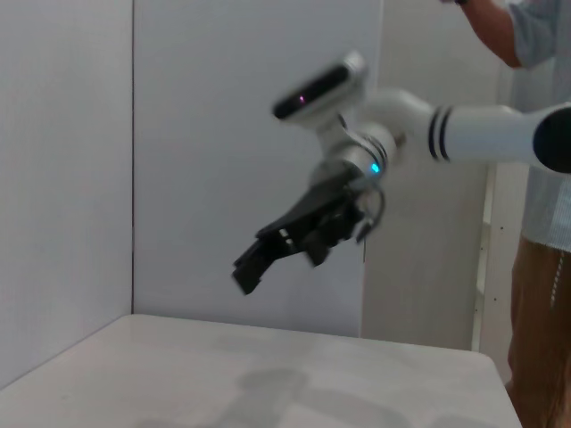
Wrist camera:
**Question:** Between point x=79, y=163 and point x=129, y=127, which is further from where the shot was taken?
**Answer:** point x=129, y=127

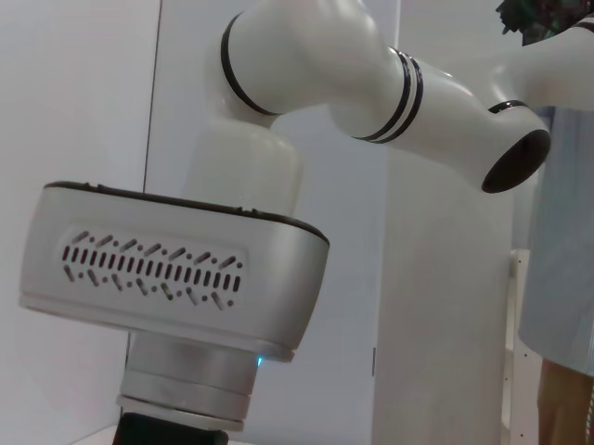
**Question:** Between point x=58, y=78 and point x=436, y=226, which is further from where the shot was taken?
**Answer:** point x=436, y=226

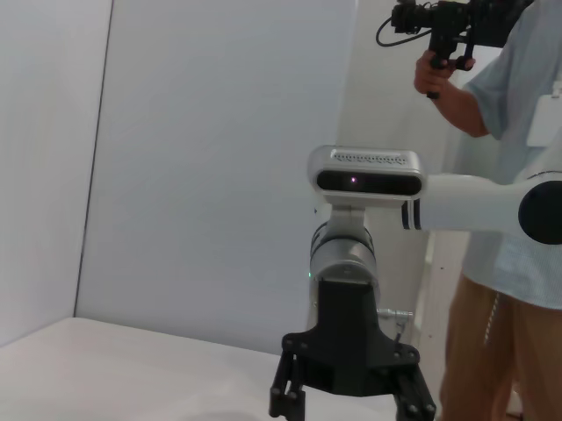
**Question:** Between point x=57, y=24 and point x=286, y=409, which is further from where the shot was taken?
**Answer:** point x=57, y=24

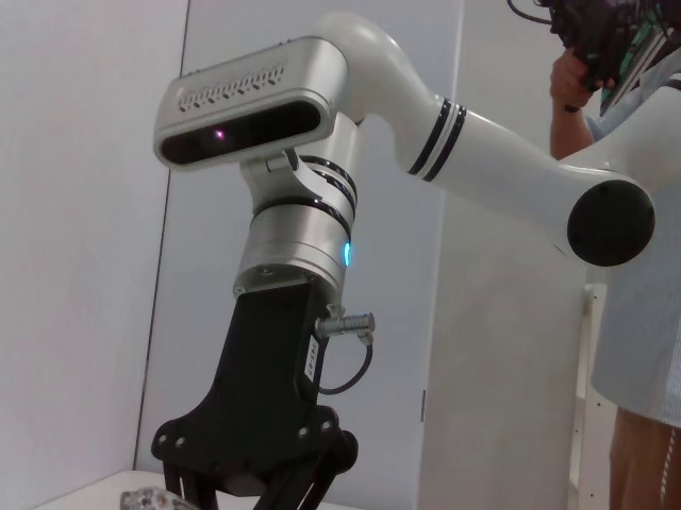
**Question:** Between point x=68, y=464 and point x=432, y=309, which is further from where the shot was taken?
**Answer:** point x=432, y=309

